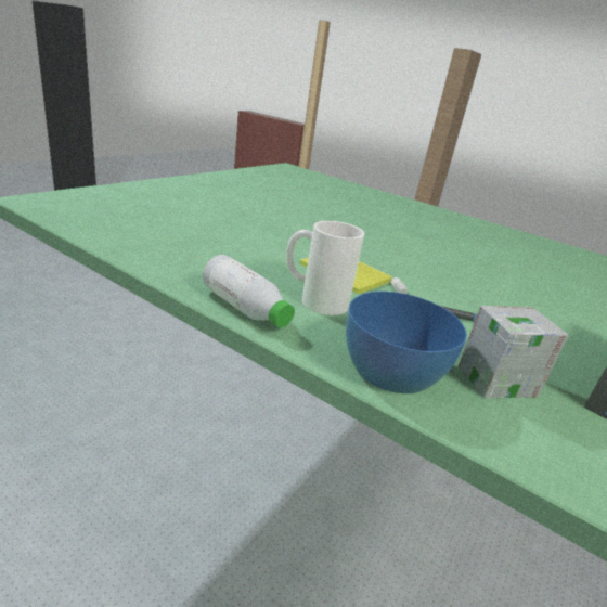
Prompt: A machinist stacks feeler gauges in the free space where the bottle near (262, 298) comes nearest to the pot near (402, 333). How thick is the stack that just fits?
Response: 2.6 in

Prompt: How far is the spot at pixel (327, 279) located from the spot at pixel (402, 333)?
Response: 4.5 in

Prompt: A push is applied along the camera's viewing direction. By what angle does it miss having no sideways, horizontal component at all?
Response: 62°

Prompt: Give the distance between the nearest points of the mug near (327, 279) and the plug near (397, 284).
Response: 3.7 in

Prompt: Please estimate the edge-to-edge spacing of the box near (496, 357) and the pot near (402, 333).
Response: 0.9 in

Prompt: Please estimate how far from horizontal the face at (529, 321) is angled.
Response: 0°

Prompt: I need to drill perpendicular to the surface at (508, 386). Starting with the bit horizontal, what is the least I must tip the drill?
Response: 0°

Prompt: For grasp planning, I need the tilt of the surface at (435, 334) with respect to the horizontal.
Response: 76°

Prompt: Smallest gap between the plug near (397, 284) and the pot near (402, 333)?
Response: 5.5 in

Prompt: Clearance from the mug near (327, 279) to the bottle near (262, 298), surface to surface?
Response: 1.9 in

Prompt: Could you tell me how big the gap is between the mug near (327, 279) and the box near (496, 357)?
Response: 6.3 in

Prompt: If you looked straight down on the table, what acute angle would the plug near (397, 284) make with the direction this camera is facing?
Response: 13°

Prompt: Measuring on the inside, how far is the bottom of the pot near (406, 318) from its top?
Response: 2.4 in

